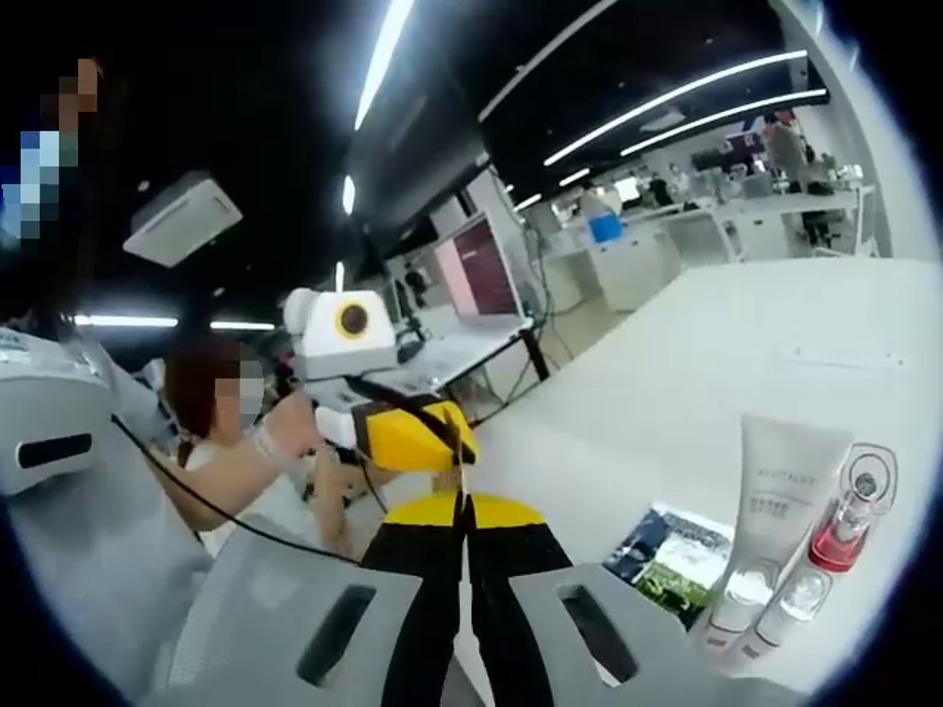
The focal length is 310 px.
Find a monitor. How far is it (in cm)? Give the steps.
Location: (469, 258)
Edge pixels: (459, 230), (491, 314)
Size in pixels = sqrt((491 - 459)^2 + (314 - 230)^2) = 90 px
Actual size ≈ 21.3 cm
Depth = focal length * actual size / size in pixels = 310 * 21.3 / 90 = 73.4 cm
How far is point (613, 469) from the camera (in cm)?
34.1
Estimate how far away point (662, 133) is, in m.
3.543
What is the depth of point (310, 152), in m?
2.234
